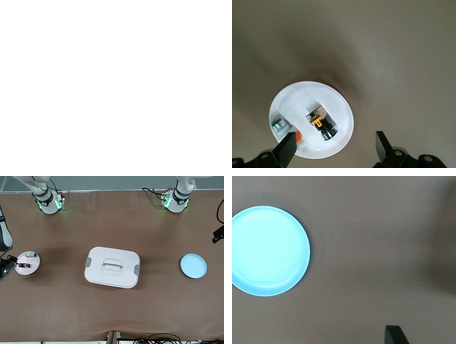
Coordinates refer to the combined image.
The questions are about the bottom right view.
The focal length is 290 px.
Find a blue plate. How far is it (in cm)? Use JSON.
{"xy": [264, 251], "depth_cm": 59.8}
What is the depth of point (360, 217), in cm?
60.0
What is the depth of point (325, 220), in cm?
59.9
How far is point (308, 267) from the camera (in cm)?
60.8
